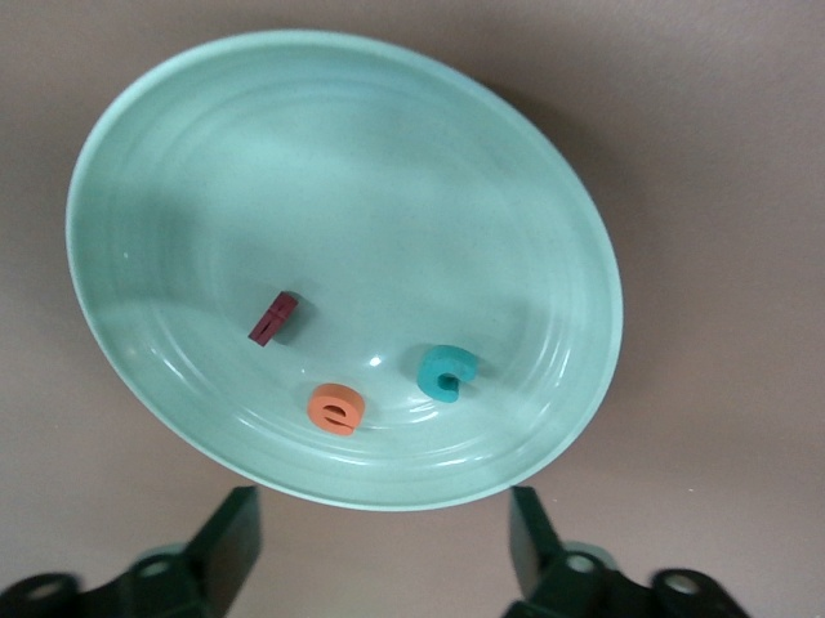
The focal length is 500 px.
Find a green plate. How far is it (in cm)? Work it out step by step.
Pixel: (324, 169)
Endpoints: (85, 142), (602, 400)
Apparent size = √((602 - 85)² + (400 - 142)²) = 578 px
True size ≈ 18.8 cm
Distance from the camera = focal length × true size / apparent size = 500 × 18.8 / 578 = 16.3 cm
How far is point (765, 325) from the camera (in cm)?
18.4
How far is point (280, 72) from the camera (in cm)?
14.4
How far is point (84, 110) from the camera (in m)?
0.17
